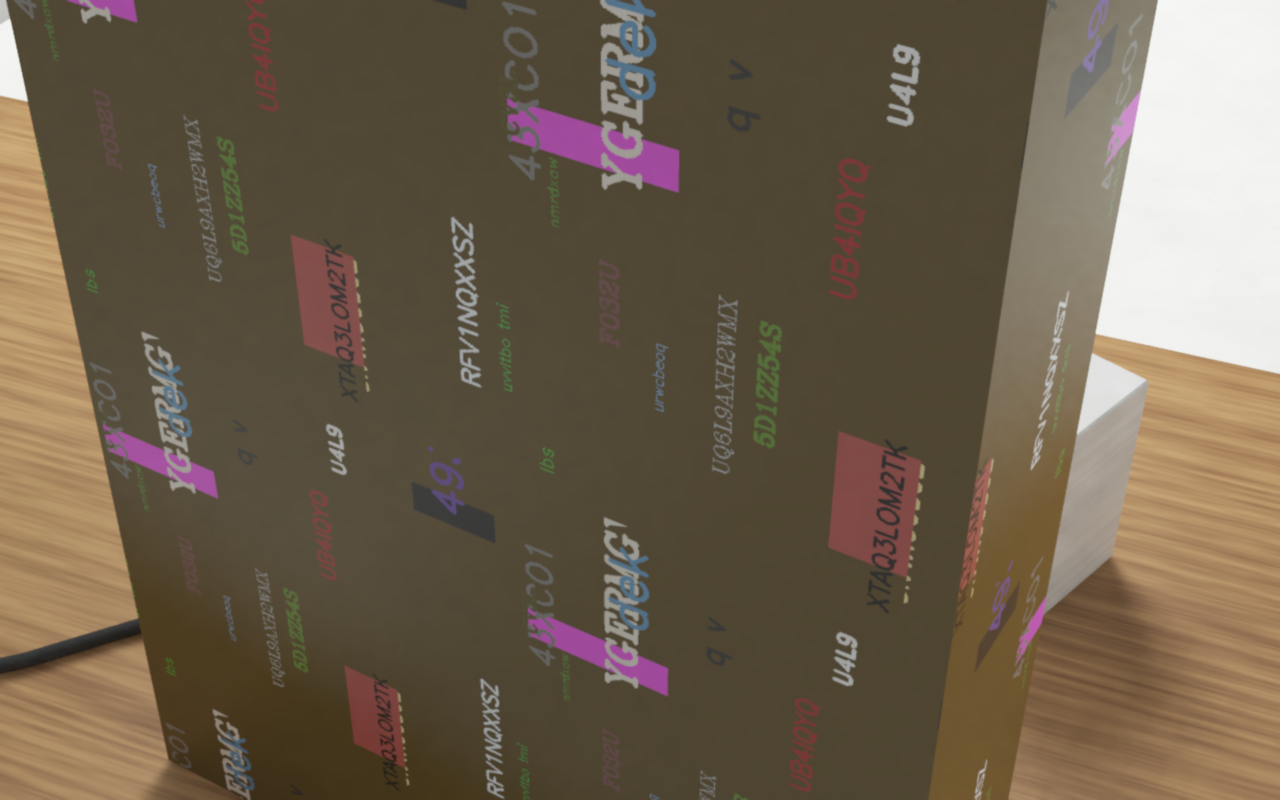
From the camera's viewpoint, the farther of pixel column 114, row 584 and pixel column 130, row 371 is pixel column 114, row 584.
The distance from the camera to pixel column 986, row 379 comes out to 29.7 centimetres.
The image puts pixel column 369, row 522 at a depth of 40.4 centimetres.
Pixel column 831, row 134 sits 28.8 centimetres from the camera.
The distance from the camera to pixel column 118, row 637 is 54.4 centimetres.
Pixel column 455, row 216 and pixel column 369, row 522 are 9.0 centimetres apart.
